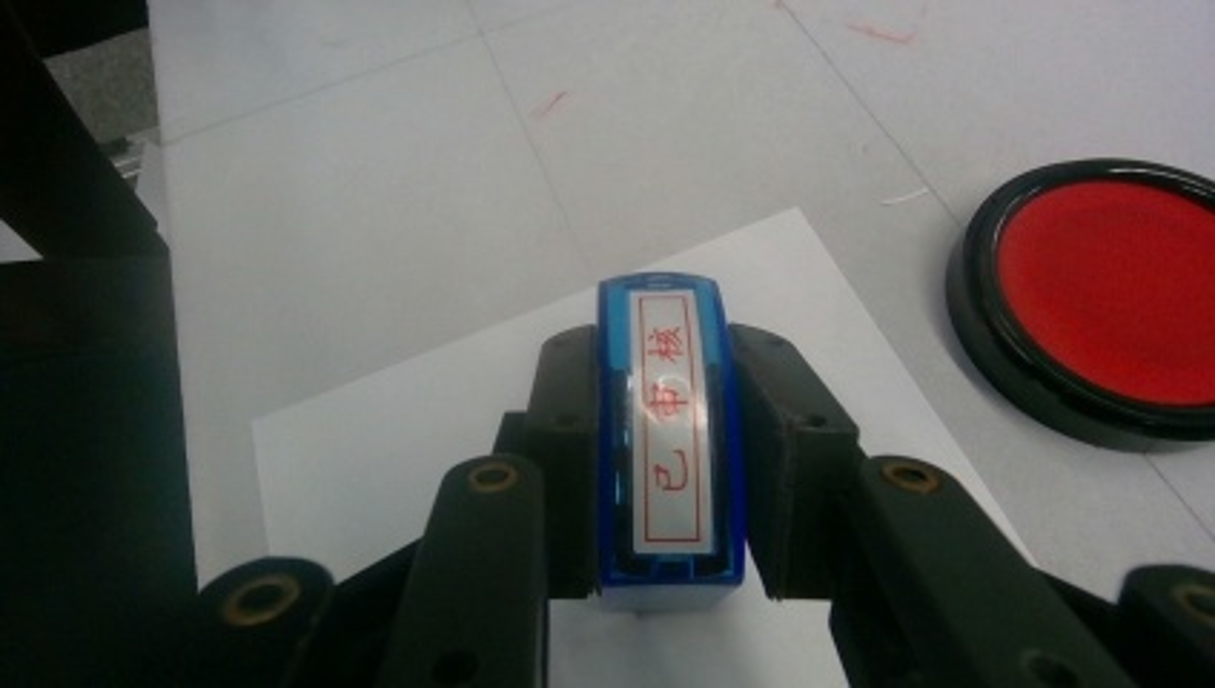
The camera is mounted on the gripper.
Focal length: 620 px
Input: For a two-finger grasp, how wide is the red-lettered white label located at (671, 451)? [mm] No need to be exact.
Output: 10
Input: how long the red-lettered white label located at (671, 451) in real life
[mm] No need to be exact.
Output: 38
Input: Camera-to-red-lettered white label located at (671, 451) range? [mm] No need to be exact.
Output: 87
